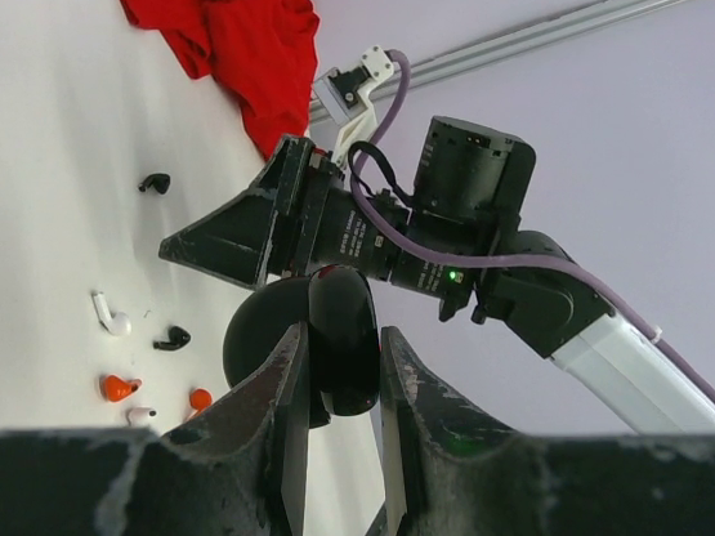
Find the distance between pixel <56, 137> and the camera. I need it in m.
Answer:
Estimated at 0.307 m.
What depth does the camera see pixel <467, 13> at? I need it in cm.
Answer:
76.9 cm or so.
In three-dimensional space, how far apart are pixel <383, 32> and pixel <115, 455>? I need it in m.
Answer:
I get 0.832 m.
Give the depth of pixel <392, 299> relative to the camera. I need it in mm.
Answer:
Pixel <392, 299> sits about 875 mm away.
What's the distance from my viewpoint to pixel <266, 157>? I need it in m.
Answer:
Roughly 0.632 m.
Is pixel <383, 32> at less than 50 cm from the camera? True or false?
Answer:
false
